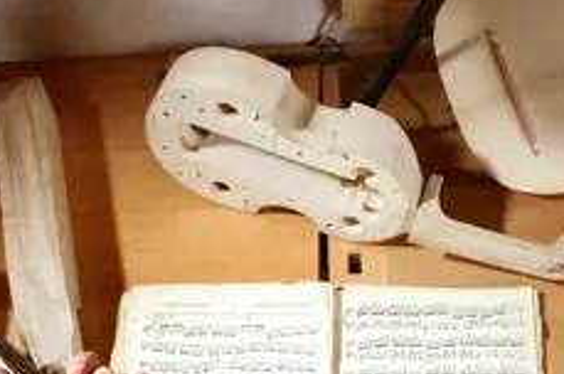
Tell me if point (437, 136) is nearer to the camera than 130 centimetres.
no
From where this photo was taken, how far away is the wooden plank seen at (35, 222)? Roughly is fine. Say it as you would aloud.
one hundred seventy-four centimetres
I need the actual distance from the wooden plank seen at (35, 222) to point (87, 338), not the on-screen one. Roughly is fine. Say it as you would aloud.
fourteen centimetres
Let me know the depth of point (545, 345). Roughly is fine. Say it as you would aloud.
one hundred seventy-six centimetres
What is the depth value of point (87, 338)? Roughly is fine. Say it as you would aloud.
one hundred seventy-five centimetres
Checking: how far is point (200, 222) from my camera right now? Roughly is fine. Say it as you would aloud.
one hundred eighty-one centimetres
